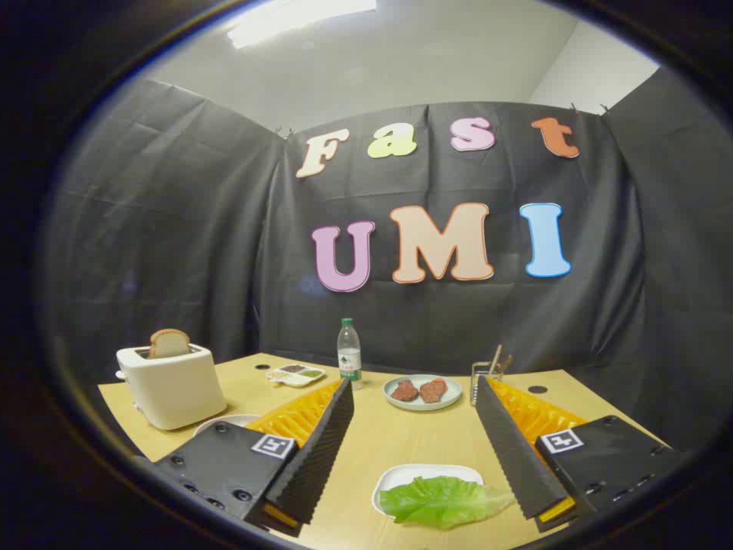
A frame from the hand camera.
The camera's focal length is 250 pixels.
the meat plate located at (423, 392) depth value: 0.604 metres
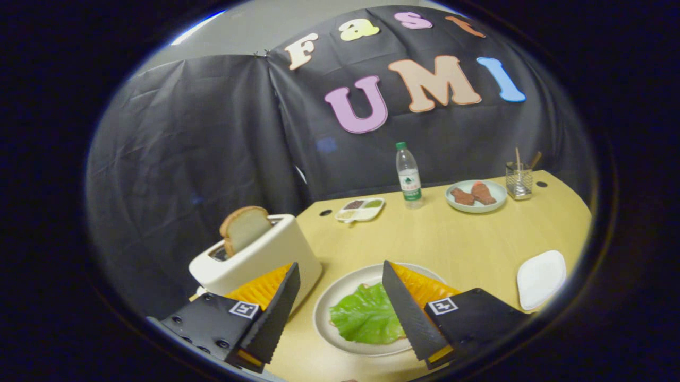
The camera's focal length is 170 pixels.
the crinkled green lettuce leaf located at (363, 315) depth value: 0.203 metres
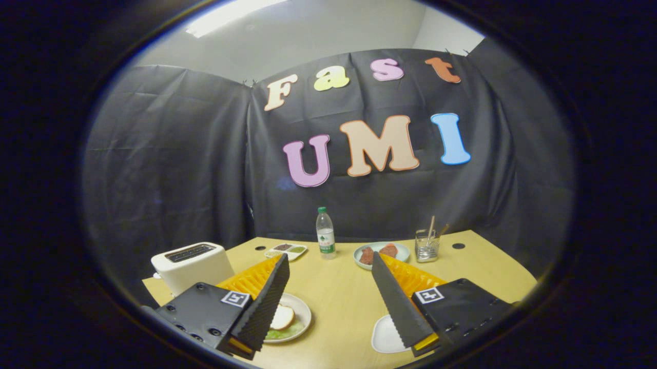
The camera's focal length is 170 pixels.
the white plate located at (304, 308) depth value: 0.322 metres
